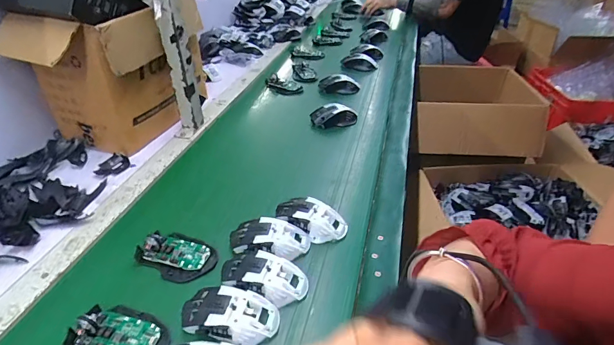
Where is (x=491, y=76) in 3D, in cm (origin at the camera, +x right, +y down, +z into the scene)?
(78.1, -40.5, 153.6)

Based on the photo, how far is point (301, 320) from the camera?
0.446 m

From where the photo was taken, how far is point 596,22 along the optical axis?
2.229 metres

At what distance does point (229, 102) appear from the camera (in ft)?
3.104

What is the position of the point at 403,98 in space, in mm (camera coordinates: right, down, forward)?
(252, -193, 951)

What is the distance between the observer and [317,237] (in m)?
0.551

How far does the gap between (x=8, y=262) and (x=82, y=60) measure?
1.146 feet

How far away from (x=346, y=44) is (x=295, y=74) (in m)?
0.354

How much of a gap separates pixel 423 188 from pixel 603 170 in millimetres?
694

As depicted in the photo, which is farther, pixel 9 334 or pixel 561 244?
pixel 9 334

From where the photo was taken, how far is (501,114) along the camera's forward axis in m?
1.211

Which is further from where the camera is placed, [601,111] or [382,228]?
[601,111]

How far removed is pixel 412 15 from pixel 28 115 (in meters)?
1.448

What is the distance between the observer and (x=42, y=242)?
0.548 meters

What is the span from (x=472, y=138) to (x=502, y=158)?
0.144 meters

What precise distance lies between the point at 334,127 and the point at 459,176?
680 mm

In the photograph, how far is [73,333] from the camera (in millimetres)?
415

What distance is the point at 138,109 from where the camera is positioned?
730 millimetres

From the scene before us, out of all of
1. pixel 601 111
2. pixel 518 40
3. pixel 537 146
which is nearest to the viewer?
pixel 537 146

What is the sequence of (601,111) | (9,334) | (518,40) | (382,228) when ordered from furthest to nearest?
(518,40) > (601,111) > (382,228) > (9,334)

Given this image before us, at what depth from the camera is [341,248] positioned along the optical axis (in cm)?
53.9

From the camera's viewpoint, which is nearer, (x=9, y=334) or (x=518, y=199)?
(x=9, y=334)

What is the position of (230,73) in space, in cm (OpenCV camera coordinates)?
(-23.0, -30.0, 109.5)
